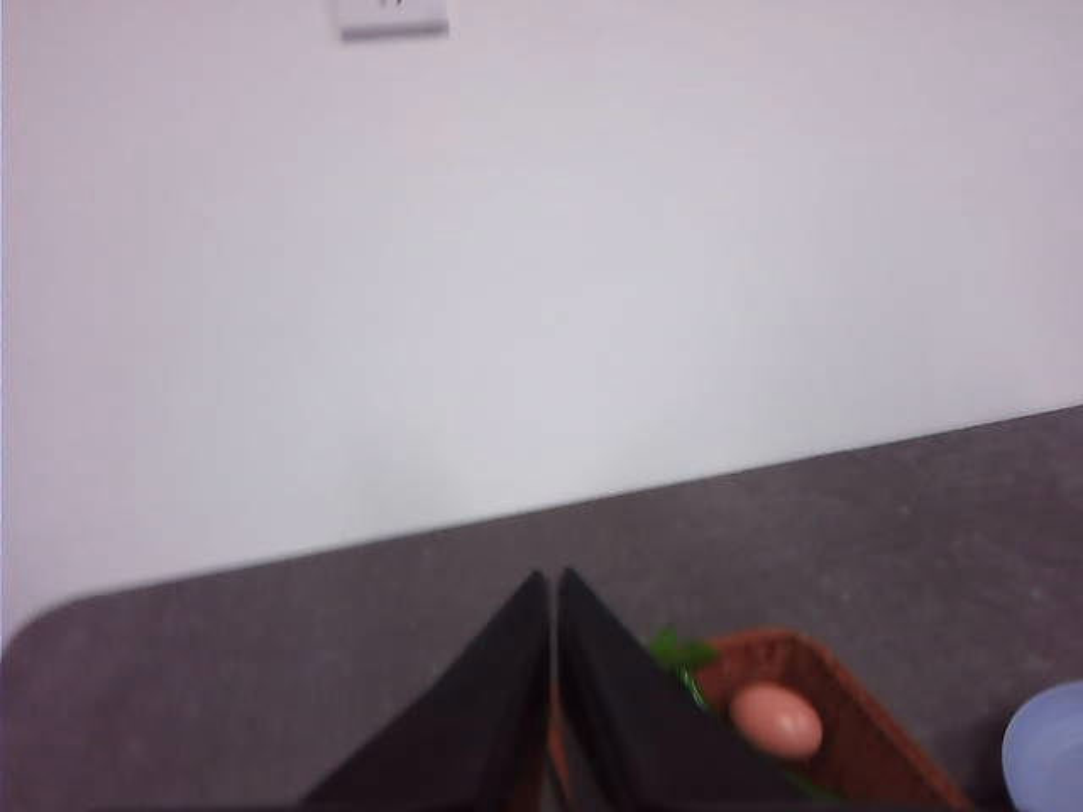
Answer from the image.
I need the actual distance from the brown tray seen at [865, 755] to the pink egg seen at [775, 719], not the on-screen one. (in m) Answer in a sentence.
The actual distance between the brown tray seen at [865, 755] and the pink egg seen at [775, 719] is close to 0.054 m.
